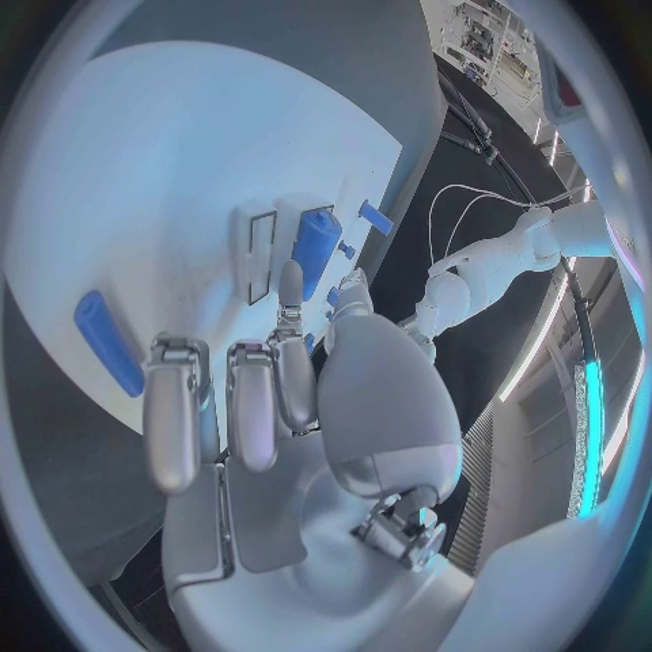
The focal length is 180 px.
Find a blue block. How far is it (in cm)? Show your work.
Position in the image: (314, 246)
Edges: (294, 248), (330, 257)
Size in the image = sqrt((330 - 294)^2 + (257 - 248)^2) = 37 px
True size ≈ 2.6 cm
Distance from the camera = focal length * true size / size in the image = 180 * 2.6 / 37 = 12.6 cm
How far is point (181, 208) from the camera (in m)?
0.060
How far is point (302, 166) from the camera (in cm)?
10.5
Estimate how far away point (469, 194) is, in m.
0.440
